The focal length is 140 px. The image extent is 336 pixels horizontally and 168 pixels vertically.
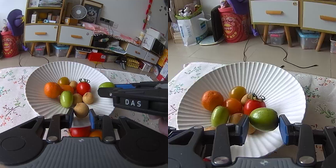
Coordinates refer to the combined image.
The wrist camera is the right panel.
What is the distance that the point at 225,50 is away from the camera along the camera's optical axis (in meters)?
1.19

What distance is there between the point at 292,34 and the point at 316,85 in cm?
92.1

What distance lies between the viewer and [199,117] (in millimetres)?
221

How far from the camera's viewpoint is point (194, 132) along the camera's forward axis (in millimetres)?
84

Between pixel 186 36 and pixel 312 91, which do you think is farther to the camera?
pixel 186 36

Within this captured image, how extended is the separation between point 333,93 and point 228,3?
47.80 inches

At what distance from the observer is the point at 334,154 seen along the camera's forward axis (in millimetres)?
52

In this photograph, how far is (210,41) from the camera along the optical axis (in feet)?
4.43

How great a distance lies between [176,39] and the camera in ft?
5.01

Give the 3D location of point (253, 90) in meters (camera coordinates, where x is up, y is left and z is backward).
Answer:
(-0.012, -0.002, -0.269)

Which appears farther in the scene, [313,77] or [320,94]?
[313,77]

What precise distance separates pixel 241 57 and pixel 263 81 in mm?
817

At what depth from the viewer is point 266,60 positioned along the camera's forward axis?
3.251 ft

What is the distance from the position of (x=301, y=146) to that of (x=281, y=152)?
0.13m

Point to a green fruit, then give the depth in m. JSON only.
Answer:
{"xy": [264, 119], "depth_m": 0.132}

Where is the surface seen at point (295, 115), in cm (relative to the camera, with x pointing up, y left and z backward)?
(-4.3, -5.8, -18.7)

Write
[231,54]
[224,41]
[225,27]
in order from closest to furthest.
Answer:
[231,54] < [225,27] < [224,41]

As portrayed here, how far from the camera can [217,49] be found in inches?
48.18
